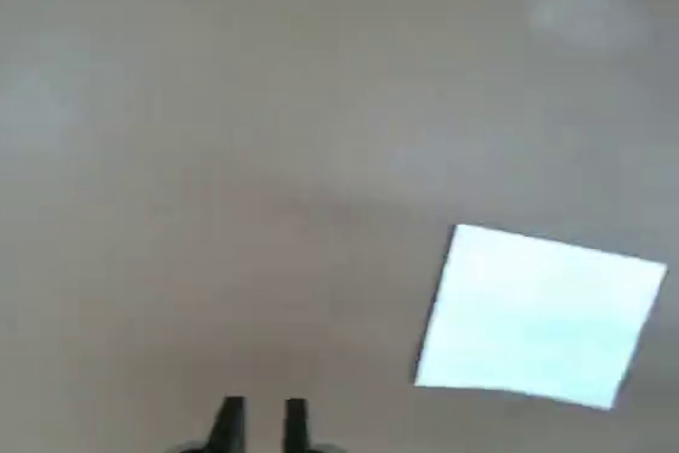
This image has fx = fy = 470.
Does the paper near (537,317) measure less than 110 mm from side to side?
no
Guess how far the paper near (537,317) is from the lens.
23.8 in
